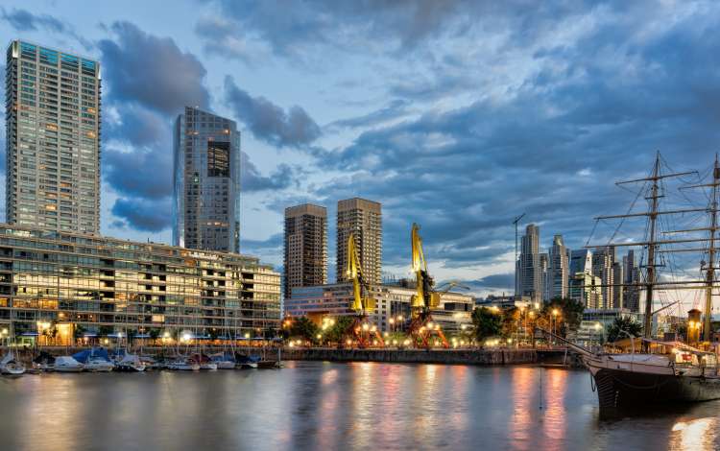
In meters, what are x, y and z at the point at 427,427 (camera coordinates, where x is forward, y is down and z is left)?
(58.28, 17.26, -5.78)

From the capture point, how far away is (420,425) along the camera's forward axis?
59.3 metres

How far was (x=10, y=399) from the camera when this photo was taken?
77.9 meters

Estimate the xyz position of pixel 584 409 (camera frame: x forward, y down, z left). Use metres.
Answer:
(70.31, 18.94, -23.09)

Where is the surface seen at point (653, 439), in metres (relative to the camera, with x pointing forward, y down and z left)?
(51.91, 16.24, -22.30)

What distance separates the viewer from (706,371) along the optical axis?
242 ft

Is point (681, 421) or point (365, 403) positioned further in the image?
point (365, 403)

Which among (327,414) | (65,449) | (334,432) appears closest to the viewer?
(65,449)

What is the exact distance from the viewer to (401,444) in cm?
4934

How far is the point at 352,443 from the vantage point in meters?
49.6

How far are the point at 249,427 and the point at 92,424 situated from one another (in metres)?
13.3

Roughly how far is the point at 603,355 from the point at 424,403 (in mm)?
21183

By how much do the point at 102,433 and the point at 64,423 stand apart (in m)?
7.13

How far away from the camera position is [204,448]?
47.9 metres

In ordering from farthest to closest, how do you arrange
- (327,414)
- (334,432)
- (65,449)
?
(327,414) > (334,432) > (65,449)

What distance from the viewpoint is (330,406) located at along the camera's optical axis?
7381cm

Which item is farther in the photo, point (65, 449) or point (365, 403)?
point (365, 403)

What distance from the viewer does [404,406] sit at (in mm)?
74250

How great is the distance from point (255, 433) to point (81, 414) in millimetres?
20470

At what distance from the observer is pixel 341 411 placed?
69.3m

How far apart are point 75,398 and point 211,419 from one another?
25.6 meters

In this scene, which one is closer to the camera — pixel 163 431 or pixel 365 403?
pixel 163 431

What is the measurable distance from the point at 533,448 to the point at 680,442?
38.3ft
